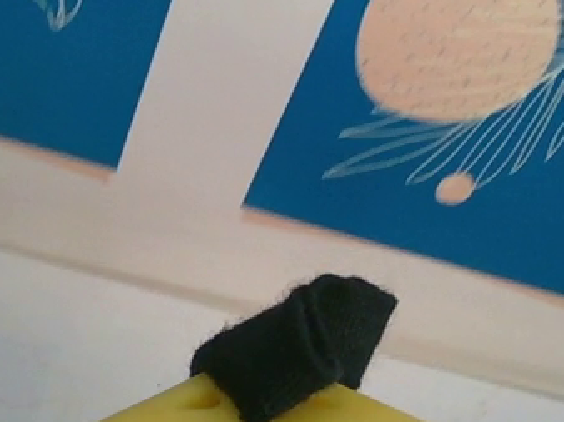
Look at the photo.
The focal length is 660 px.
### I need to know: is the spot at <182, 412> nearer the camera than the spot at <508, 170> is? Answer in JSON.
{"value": true}

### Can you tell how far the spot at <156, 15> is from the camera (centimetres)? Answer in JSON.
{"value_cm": 51.4}

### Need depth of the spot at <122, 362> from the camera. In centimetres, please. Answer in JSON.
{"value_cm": 59.8}

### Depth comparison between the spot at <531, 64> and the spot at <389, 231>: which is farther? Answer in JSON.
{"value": "spot at <389, 231>"}

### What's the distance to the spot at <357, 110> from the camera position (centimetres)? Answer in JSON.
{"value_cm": 58.1}

